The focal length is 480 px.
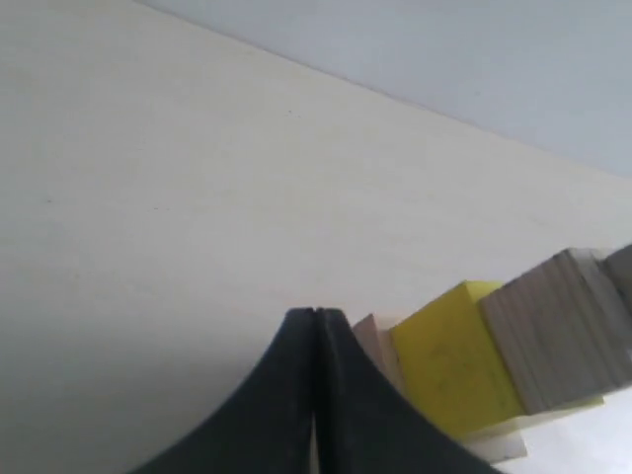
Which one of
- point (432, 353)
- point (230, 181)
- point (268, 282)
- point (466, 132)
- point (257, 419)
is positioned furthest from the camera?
point (466, 132)

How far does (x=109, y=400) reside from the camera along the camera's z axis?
0.831 feet

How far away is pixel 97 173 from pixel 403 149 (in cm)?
30.7

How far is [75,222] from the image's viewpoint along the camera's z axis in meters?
0.30

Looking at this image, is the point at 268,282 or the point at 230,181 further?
the point at 230,181

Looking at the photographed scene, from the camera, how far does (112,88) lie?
366 mm

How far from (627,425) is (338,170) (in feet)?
1.15

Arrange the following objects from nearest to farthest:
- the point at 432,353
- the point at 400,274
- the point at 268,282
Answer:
the point at 432,353
the point at 268,282
the point at 400,274

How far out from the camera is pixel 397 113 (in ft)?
1.79

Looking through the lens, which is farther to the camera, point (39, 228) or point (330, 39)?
point (330, 39)

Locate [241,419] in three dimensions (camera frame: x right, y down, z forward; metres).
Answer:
(-0.010, 0.030, 0.071)

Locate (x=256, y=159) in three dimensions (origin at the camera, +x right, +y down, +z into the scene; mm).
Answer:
(-47, -46, 399)

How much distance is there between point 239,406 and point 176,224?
0.880ft

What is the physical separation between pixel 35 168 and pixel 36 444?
16.0cm

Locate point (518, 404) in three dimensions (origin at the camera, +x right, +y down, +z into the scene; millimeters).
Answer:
(83, 77, 199)

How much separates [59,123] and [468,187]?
0.40 m

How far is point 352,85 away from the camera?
1.742 ft

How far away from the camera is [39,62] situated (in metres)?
0.35

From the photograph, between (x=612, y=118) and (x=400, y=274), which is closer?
(x=400, y=274)

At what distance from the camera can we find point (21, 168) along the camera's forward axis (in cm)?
29.8

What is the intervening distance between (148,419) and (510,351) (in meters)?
0.18

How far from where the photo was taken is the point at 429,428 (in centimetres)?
7.0

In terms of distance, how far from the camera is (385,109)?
1.768ft
